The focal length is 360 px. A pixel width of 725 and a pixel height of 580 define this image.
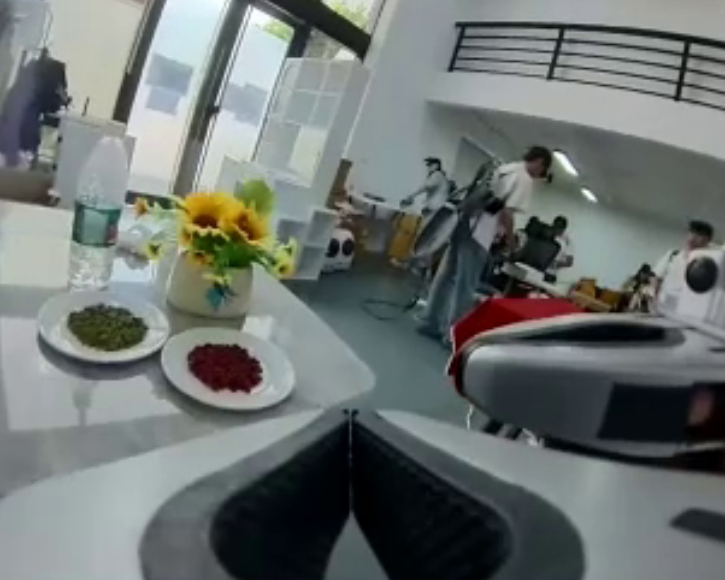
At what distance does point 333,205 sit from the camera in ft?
13.12

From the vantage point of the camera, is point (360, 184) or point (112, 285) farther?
point (360, 184)

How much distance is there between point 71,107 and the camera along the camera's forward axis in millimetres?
2337

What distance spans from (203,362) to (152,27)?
3611mm

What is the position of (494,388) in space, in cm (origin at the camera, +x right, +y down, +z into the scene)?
(3.9, 3.0, 10.7)

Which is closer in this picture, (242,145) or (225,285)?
(225,285)

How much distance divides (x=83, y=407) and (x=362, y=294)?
2960 millimetres

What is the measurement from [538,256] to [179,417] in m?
3.84

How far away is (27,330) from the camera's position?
31.2cm

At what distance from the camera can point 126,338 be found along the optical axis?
0.37m

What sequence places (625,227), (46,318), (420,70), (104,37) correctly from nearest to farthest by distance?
(46,318) → (104,37) → (420,70) → (625,227)

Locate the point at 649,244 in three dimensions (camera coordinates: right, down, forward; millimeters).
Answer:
(4693, -587, 5100)

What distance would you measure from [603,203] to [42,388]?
278.46 inches

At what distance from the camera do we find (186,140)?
319.5 cm

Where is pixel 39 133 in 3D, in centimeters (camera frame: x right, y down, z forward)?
(-244.7, -109.1, 199.7)

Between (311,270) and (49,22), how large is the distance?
2.86 metres

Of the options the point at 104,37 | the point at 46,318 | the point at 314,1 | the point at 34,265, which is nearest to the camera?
the point at 46,318

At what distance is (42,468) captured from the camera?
20.7 centimetres

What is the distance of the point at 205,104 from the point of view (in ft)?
10.34

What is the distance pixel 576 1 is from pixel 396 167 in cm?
325.7

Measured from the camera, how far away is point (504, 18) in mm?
3938

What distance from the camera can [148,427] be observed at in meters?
0.29

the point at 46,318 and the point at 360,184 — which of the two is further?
the point at 360,184
